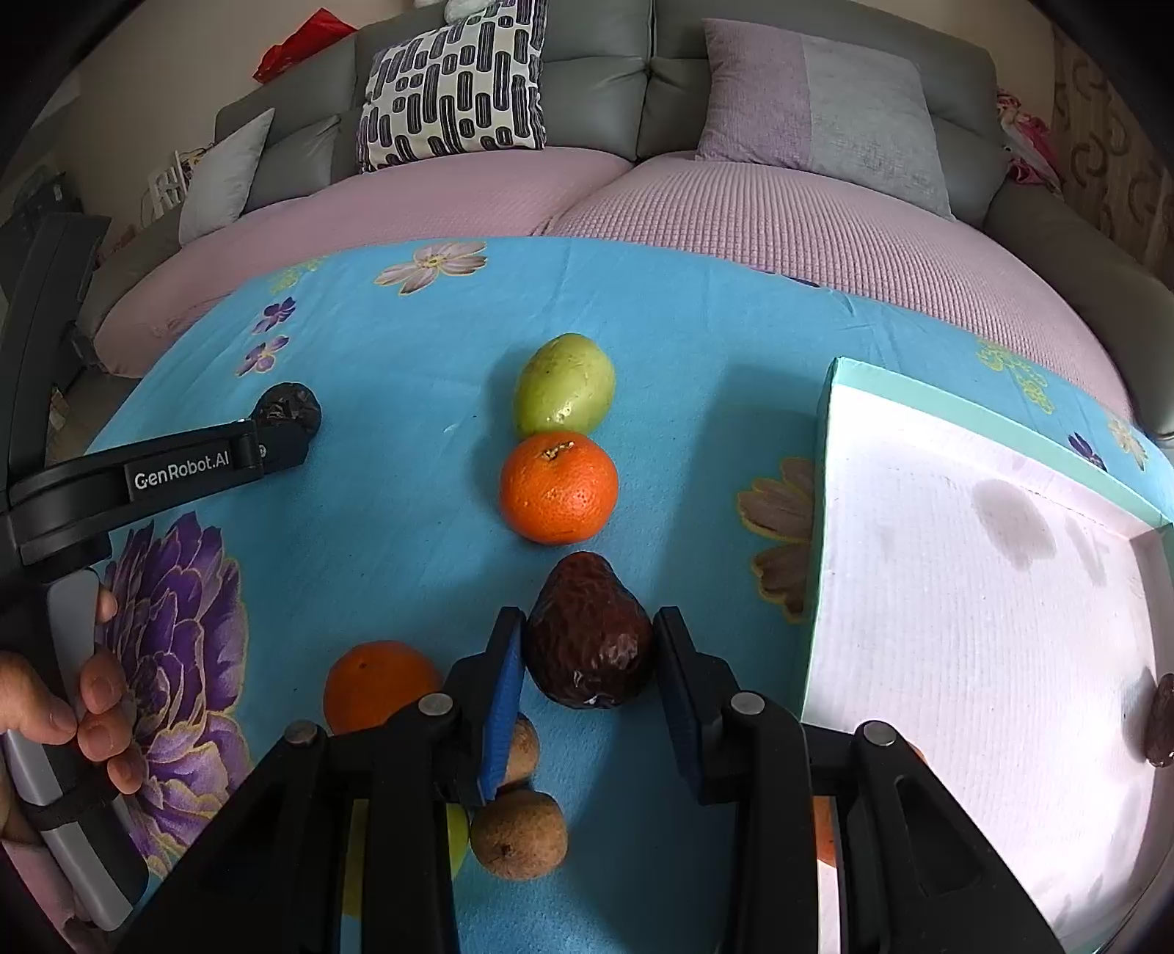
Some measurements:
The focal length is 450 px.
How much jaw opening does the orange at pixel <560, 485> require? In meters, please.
0.04 m.
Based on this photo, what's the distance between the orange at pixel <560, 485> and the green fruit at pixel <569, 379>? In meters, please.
0.05 m.
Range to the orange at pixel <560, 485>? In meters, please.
0.13 m.
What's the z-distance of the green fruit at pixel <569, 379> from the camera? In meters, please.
0.16 m.
